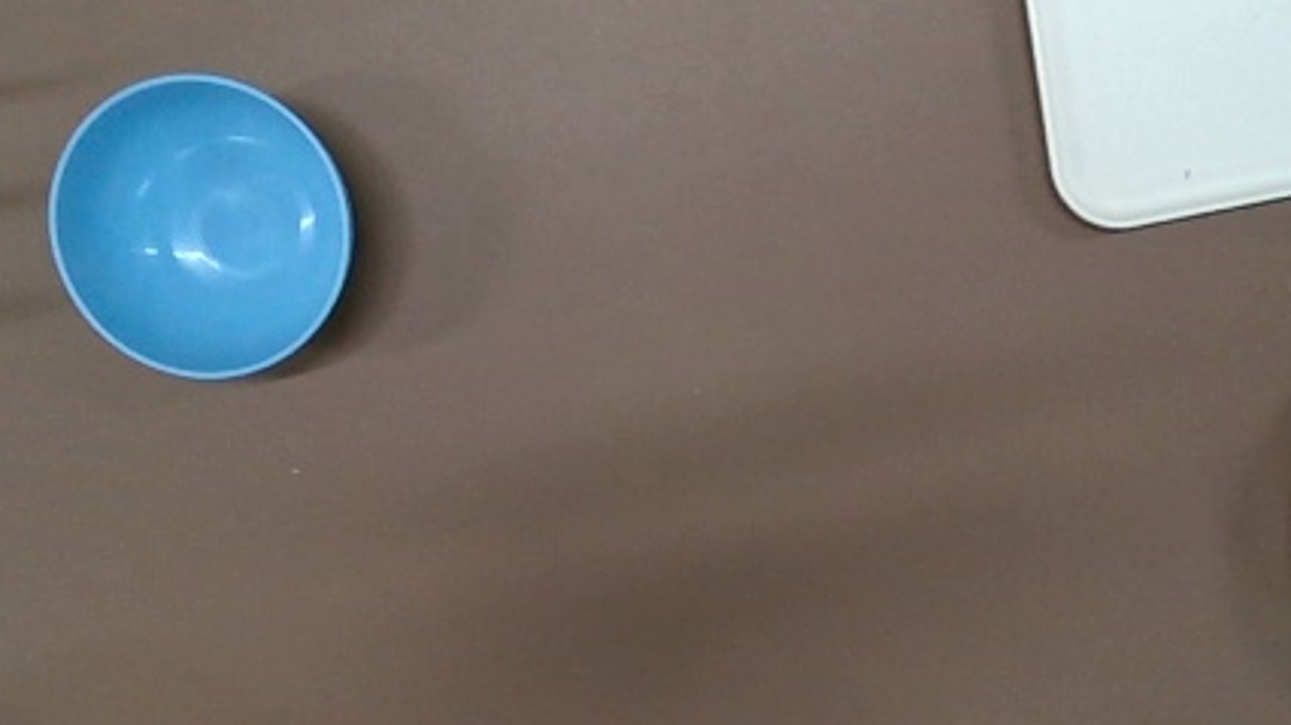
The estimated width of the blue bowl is 13.6 cm.
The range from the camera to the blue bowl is 55.9 cm.
